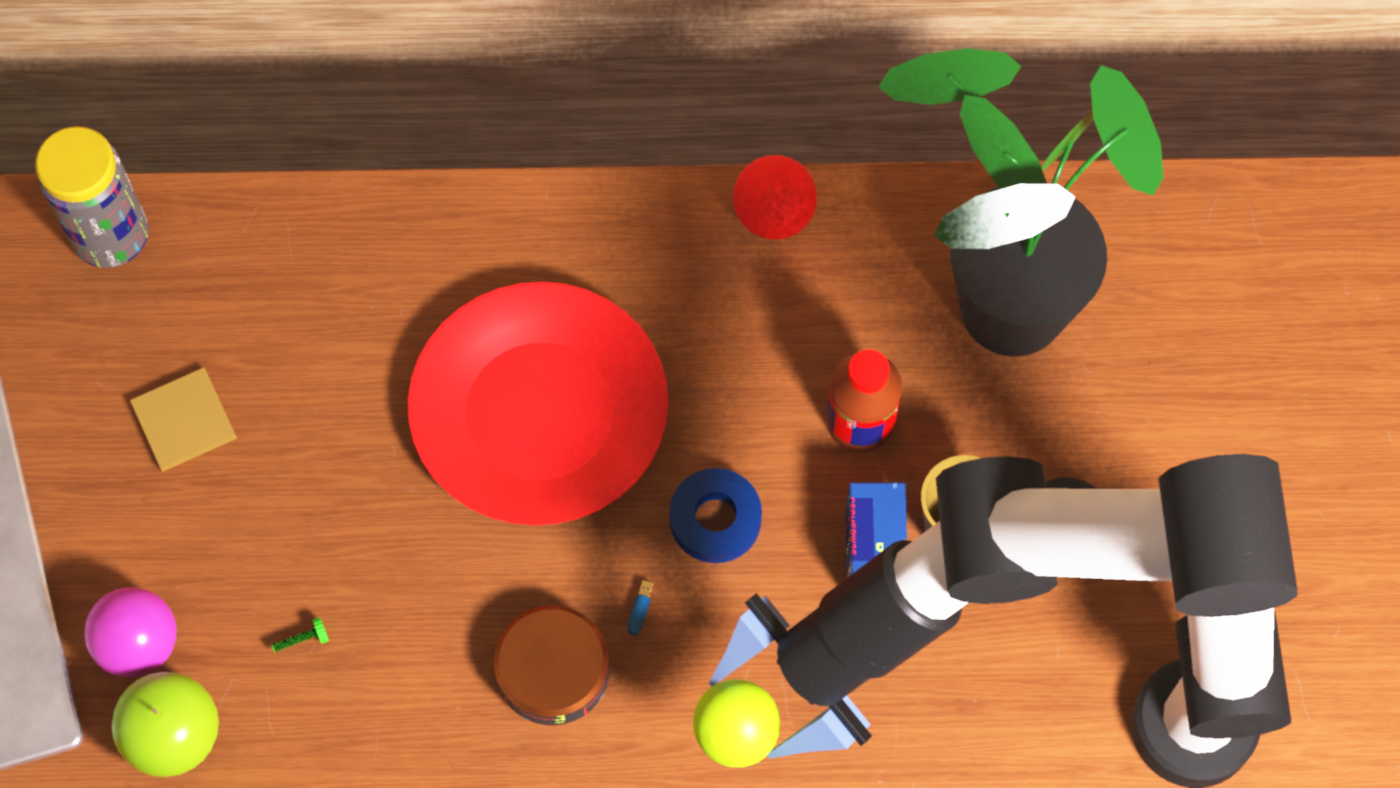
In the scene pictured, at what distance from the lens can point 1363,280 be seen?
211.0cm

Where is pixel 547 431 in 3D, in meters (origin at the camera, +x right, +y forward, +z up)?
(-0.118, 2.058, -0.029)

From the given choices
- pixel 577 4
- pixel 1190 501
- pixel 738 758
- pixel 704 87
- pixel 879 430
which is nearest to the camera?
pixel 1190 501

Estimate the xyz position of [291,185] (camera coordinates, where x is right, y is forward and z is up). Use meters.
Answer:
(-0.329, 2.136, 0.168)

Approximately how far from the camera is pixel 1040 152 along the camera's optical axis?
2.586m

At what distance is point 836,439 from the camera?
205.4cm

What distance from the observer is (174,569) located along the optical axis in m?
2.021

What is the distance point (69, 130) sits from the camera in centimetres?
200.2

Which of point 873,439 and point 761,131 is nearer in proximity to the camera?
point 873,439

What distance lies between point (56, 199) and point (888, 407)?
2.121ft

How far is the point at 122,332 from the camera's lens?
6.858ft

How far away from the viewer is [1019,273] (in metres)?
1.995

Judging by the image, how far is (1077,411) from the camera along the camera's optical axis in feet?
6.789

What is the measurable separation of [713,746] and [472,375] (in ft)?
1.301

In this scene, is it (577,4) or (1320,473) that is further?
(577,4)

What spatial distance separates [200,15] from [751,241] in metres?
0.551

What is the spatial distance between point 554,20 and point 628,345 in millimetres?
392
